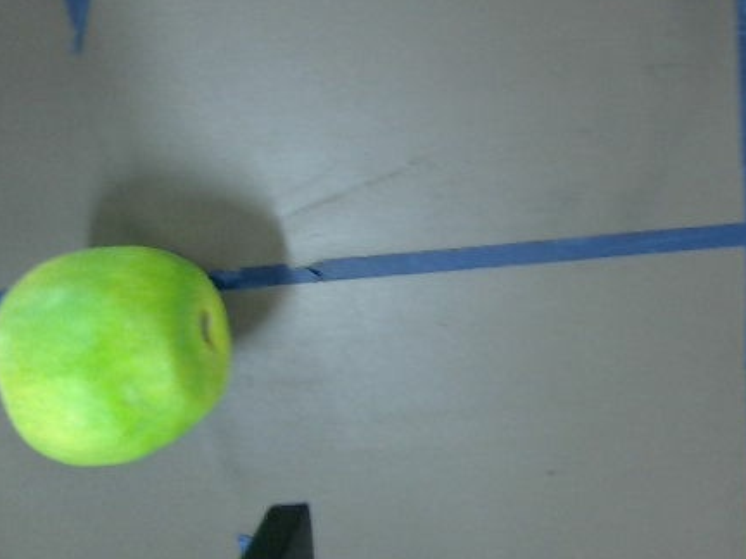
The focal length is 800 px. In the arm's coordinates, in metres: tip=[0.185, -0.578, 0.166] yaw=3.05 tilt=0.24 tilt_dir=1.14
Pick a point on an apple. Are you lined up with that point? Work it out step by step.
Apple: pixel (111, 340)
Going straight down, the gripper lands at: (558, 242)
Offset right in the image ≈ -0.154 m
Offset up in the image ≈ -0.016 m
Image right, in the arm's axes = (cos(yaw), sin(yaw)) = (cos(3.05), sin(3.05)) = (-0.996, 0.091)
Image up, in the arm's axes = (-sin(yaw), cos(yaw)) = (-0.091, -0.996)
Move = offset right · image right + offset up · image up = -0.154 · (-0.996, 0.091) + (-0.016) · (-0.091, -0.996) = (0.155, 0.002) m
New position = tip + move = (0.185, -0.578) + (0.155, 0.002) = (0.340, -0.576) m
Length of the move = √(0.155² + 0.002²) = 0.155 m
Lined up (within 0.02 m)? 0.155 ≥ 0.02, so no
